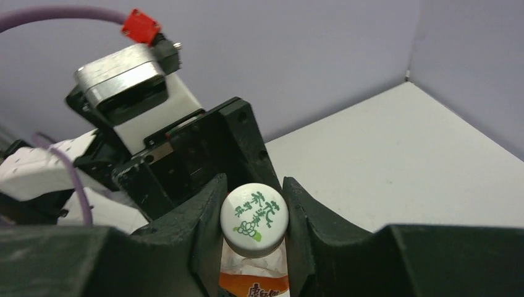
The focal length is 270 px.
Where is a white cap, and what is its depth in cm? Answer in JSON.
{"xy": [253, 213], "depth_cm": 11.2}
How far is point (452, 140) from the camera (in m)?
0.69
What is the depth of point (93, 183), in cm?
30.9
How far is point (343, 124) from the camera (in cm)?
80.8
